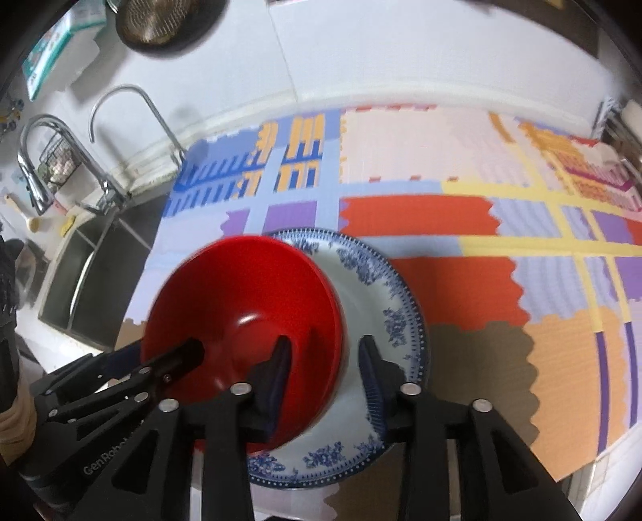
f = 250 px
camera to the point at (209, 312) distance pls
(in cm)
roughly 15.3 centimetres
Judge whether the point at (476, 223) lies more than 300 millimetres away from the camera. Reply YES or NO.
NO
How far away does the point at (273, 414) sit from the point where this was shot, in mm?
roughly 69 millimetres
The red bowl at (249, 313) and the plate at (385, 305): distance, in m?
roughly 0.095 metres
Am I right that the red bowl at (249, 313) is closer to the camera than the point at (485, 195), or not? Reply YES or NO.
YES
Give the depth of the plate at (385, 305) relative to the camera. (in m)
roughly 0.173 metres
